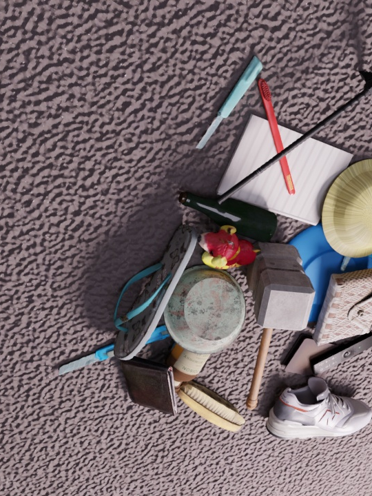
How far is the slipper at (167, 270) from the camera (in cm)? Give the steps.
Opposite edges: (193, 227), (120, 360)
Real size parallel to the image plane ≈ 25.2 cm
Size in pixels = √((193 - 120)² + (360 - 227)²) = 152 px
Focal length ≈ 630 px
Depth = focal length · real size / size in pixels = 630 · 25.2 / 152 = 104.4 cm
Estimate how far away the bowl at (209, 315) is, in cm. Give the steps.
Opposite edges: (204, 265), (204, 353)
Real size parallel to the image plane ≈ 15.3 cm
Size in pixels = 353 - 265 = 88 px
Depth = focal length · real size / size in pixels = 630 · 15.3 / 88 = 109.5 cm
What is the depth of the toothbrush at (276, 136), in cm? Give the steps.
Opposite edges: (260, 78), (293, 194)
Real size parallel to the image plane ≈ 19.6 cm
Size in pixels = √((293 - 260)² + (194 - 78)²) = 121 px
Depth = focal length · real size / size in pixels = 630 · 19.6 / 121 = 102.0 cm
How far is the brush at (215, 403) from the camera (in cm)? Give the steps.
Opposite edges: (180, 385), (241, 428)
Real size parallel to the image plane ≈ 14.7 cm
Size in pixels = √((241 - 180)² + (428 - 385)²) = 75 px
Depth = focal length · real size / size in pixels = 630 · 14.7 / 75 = 123.5 cm
